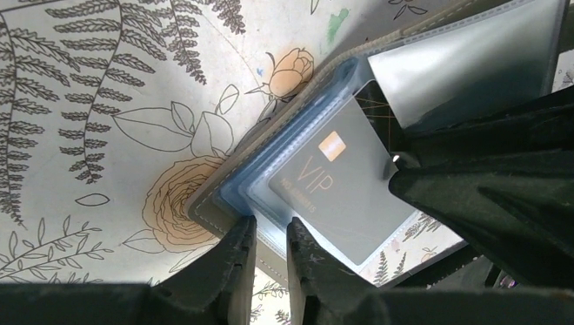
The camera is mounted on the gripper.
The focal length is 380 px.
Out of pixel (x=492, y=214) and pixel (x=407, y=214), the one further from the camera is pixel (x=407, y=214).
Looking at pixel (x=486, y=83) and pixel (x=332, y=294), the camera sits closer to pixel (x=332, y=294).
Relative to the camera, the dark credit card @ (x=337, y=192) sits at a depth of 156 mm.
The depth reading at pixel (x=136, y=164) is 115 mm.
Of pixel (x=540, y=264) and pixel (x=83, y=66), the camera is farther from pixel (x=540, y=264).
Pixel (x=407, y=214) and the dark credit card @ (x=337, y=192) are 53 mm apart.
